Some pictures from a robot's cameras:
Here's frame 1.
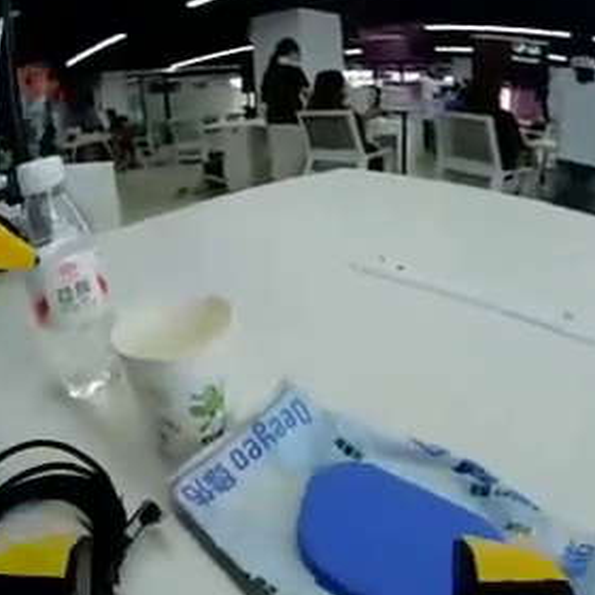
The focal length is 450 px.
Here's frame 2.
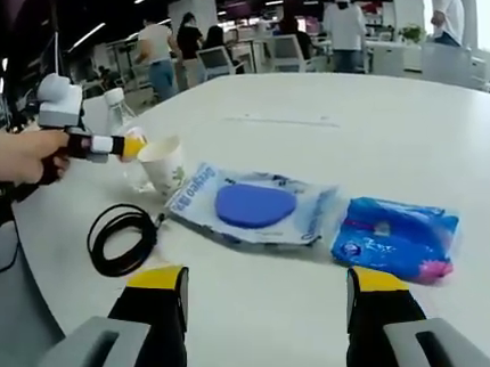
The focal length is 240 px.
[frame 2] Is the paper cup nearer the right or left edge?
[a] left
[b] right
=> [a] left
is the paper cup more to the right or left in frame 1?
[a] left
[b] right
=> [a] left
